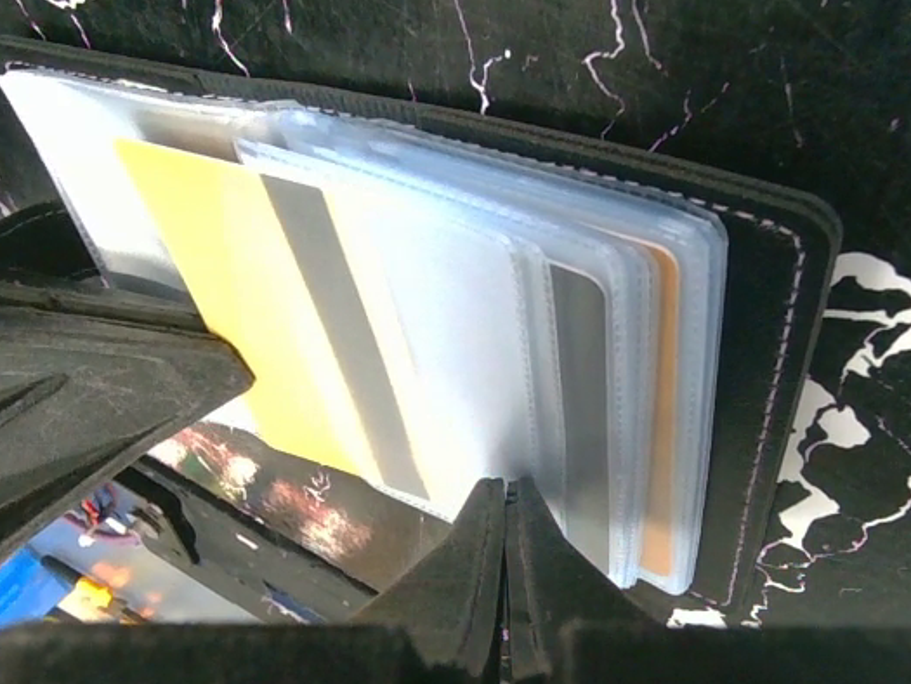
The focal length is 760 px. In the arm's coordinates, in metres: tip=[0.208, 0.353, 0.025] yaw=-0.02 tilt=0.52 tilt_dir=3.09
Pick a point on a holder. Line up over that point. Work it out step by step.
Holder: at (771, 316)
Going straight down, the gripper lands at: (537, 444)
Gap right in the image ~ 0.036 m
Gap up in the image ~ 0.057 m
Image right, in the arm's axes = (cos(yaw), sin(yaw)) = (cos(-0.02), sin(-0.02)) = (1.000, -0.020)
Image up, in the arm's axes = (-sin(yaw), cos(yaw)) = (0.020, 1.000)
Move = gap right * image right + gap up * image up = 0.036 * (1.000, -0.020) + 0.057 * (0.020, 1.000) = (0.037, 0.056) m
Goal = tip + move = (0.208, 0.353) + (0.037, 0.056) = (0.245, 0.409) m
Distance to move = sqrt(0.037**2 + 0.056**2) = 0.067 m
Already lined up (within 0.02 m)? 0.067 >= 0.02, so no
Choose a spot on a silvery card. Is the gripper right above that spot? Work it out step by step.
Silvery card: at (576, 368)
Going straight down, the gripper lands at: (537, 444)
Gap right in the image ~ 0.013 m
Gap up in the image ~ 0.043 m
Image right, in the arm's axes = (cos(yaw), sin(yaw)) = (cos(-0.02), sin(-0.02)) = (1.000, -0.020)
Image up, in the arm's axes = (-sin(yaw), cos(yaw)) = (0.020, 1.000)
Move = gap right * image right + gap up * image up = 0.013 * (1.000, -0.020) + 0.043 * (0.020, 1.000) = (0.014, 0.043) m
Goal = tip + move = (0.208, 0.353) + (0.014, 0.043) = (0.222, 0.396) m
Distance to move = sqrt(0.014**2 + 0.043**2) = 0.045 m
Lined up (within 0.02 m)? 0.045 >= 0.02, so no
